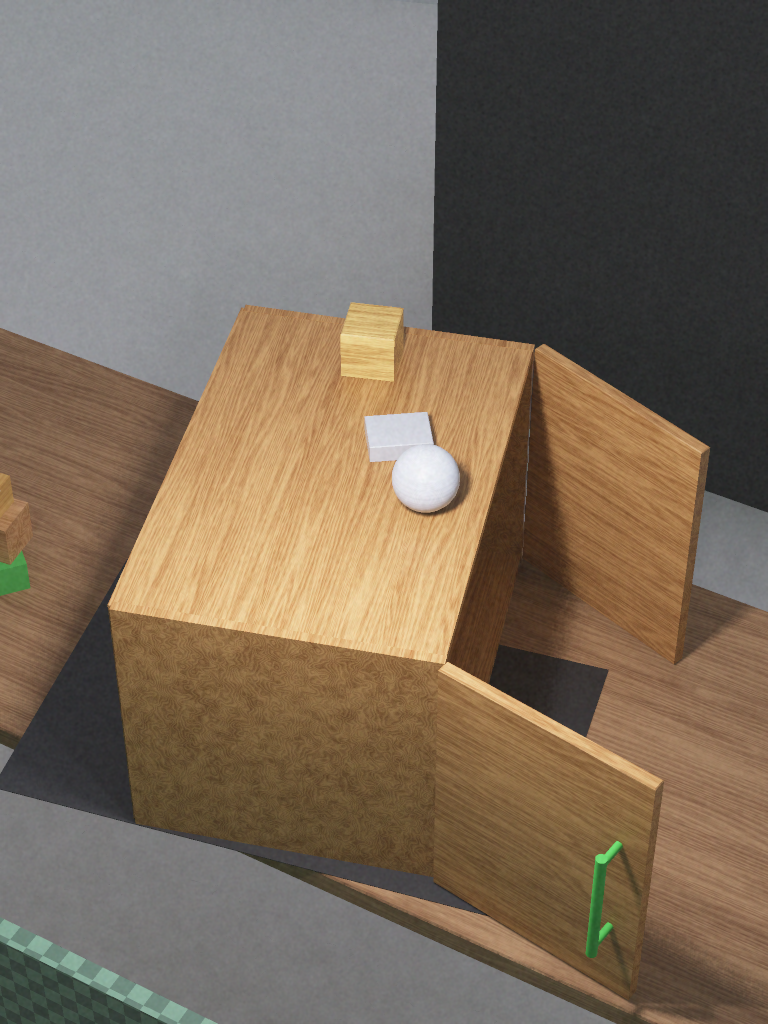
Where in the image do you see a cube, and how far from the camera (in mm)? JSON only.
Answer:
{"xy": [372, 341], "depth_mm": 2253}

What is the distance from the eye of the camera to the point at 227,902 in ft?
10.569

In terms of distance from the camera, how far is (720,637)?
244.9 centimetres

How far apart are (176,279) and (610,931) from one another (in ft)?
8.353

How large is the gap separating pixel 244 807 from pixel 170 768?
85mm

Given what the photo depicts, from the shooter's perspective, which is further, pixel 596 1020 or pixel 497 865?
pixel 596 1020

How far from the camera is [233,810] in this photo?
2.201 meters

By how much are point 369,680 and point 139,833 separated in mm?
1381

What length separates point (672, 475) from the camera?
2.255m

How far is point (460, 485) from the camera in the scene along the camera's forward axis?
2.167 meters

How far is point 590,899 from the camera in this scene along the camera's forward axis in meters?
2.035

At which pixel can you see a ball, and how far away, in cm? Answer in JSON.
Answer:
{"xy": [425, 478], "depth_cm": 209.1}

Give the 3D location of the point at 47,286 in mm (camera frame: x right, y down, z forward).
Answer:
(-669, -448, 4332)

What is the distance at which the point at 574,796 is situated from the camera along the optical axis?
1.959 meters

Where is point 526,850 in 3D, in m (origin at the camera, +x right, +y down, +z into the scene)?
(0.134, 0.319, 2.056)

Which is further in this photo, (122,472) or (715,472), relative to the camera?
(715,472)

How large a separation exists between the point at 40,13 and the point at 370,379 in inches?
122.42

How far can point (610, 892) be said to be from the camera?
79.04 inches

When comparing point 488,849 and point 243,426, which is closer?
point 488,849
